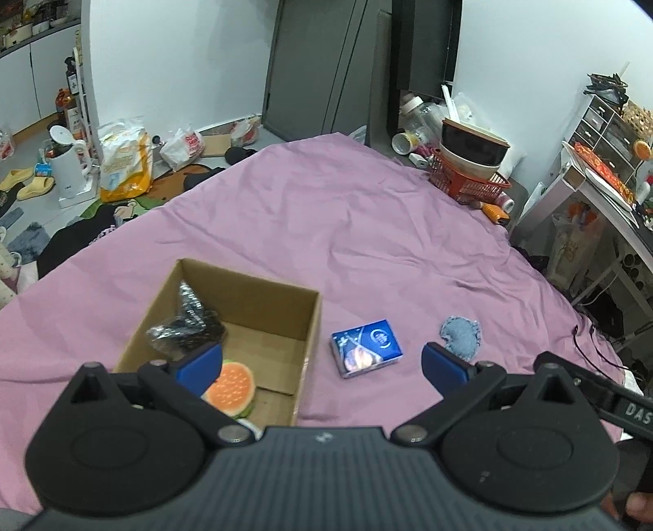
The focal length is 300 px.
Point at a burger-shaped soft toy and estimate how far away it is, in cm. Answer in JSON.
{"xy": [232, 388], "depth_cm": 27.1}
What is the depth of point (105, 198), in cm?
97.7
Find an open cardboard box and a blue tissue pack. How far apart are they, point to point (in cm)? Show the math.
Open cardboard box: pixel (261, 298), depth ≈ 30.8 cm
Blue tissue pack: pixel (365, 347), depth ≈ 33.5 cm
Offset in the image plane ≈ 12.6 cm
Depth offset = 33.5 - 30.8 = 2.7 cm
Total distance = √(offset in the image plane² + depth offset²) = √(12.6² + 2.7²) = 12.9 cm
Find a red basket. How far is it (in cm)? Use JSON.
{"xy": [469, 179], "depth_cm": 57.7}
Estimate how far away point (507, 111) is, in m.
0.77
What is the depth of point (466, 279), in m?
0.46
